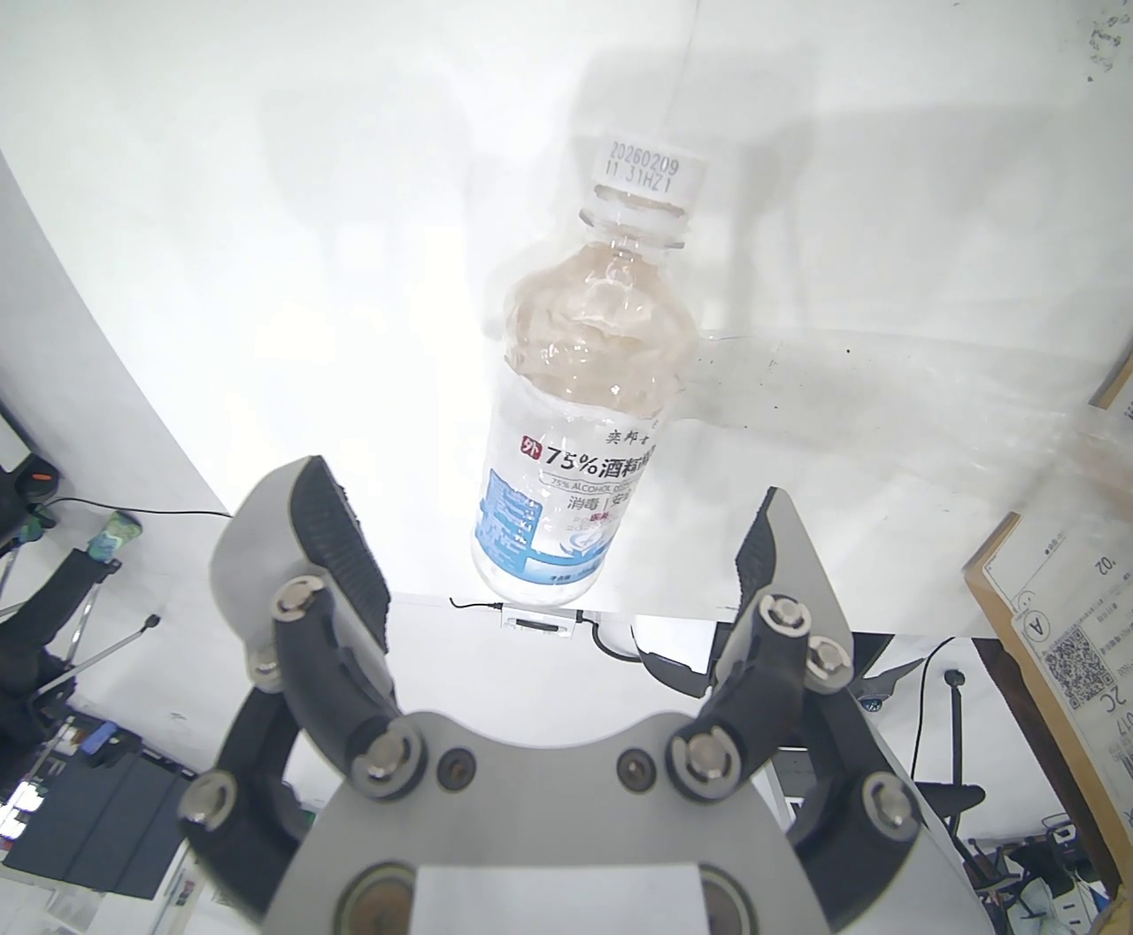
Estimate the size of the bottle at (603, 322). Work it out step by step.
Real span ≈ 16.5 cm
Edges: (547, 606), (639, 144)
Span in the image = √((639 − 547)² + (606 − 144)²) = 471 px
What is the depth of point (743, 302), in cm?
15.8
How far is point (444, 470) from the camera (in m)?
0.23
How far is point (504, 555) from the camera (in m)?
0.17
